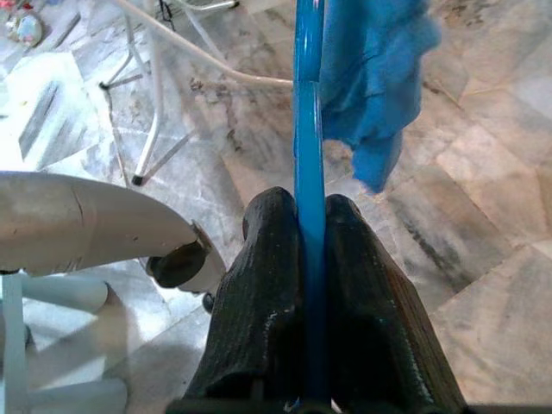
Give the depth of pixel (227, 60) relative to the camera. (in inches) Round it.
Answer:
42 inches
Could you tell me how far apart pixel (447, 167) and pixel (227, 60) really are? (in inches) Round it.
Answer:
28 inches
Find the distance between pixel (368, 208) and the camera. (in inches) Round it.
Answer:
30 inches
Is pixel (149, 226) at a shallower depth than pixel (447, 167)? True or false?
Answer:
true
